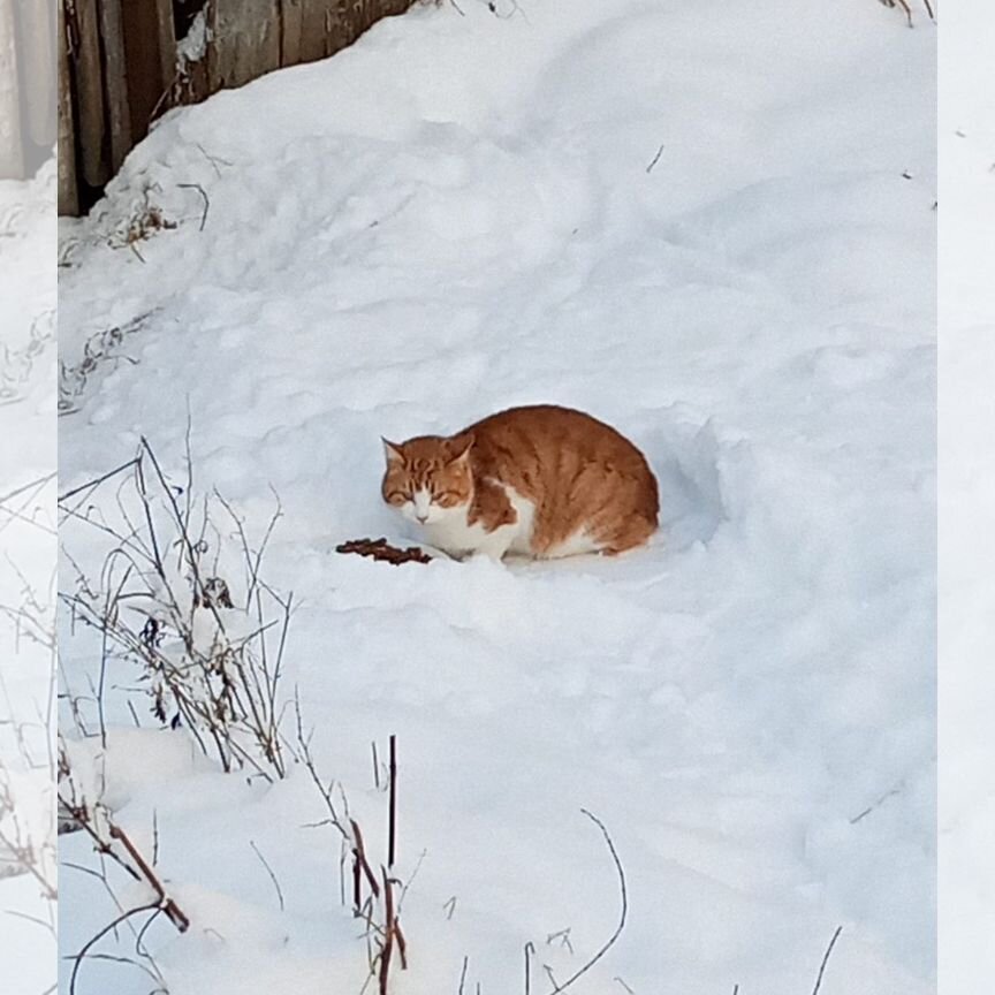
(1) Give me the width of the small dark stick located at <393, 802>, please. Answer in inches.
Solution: roughly 0.3 inches
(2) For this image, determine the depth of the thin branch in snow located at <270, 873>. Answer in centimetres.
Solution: 312.9 centimetres from the camera.
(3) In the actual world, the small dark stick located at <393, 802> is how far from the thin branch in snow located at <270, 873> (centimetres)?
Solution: Approximately 17.1 centimetres.
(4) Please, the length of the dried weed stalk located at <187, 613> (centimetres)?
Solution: Around 43.2 centimetres, longest side.
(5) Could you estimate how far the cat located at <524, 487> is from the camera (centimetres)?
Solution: I'd estimate 355.6 centimetres.
